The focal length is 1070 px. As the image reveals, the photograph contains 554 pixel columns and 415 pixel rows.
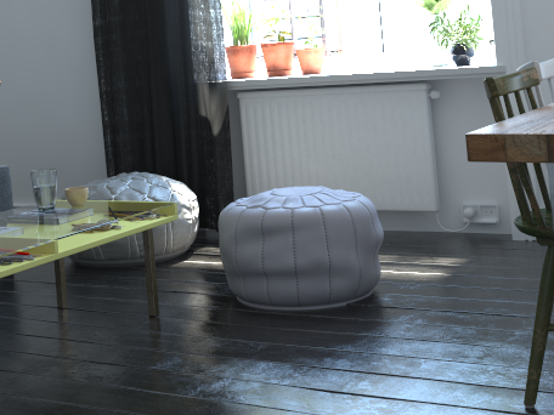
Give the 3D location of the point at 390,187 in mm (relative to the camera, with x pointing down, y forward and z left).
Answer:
(-102, 5222, -532)

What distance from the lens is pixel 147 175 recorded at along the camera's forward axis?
198 inches

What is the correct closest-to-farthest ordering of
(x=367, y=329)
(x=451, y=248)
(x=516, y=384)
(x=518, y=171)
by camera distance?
(x=518, y=171) < (x=516, y=384) < (x=367, y=329) < (x=451, y=248)

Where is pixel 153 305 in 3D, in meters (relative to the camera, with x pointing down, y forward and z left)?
(0.35, 3.96, 0.45)

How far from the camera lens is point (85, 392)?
3164mm

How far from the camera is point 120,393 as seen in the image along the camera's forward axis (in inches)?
124

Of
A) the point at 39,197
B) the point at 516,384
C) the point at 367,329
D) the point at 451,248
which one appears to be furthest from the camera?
the point at 451,248

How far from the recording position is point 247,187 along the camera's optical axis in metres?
5.58

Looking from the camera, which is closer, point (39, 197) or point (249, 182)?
point (39, 197)

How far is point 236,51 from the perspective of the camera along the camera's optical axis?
18.5 ft

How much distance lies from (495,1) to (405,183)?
3.15ft

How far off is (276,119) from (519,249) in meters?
1.35

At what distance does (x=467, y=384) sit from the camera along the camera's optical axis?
3.09 meters

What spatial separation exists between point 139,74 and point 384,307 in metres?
2.21

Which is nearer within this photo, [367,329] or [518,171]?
[518,171]

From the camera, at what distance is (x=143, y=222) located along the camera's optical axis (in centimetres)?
382

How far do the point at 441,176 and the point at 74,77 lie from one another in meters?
2.12

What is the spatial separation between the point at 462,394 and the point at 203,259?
2.12 m

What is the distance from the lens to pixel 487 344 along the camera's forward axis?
344 cm

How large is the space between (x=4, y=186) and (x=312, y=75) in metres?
1.59

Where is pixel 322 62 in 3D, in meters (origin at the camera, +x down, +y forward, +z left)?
(-0.74, 5.50, -0.24)

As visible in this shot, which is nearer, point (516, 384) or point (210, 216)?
point (516, 384)

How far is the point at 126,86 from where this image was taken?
561 centimetres
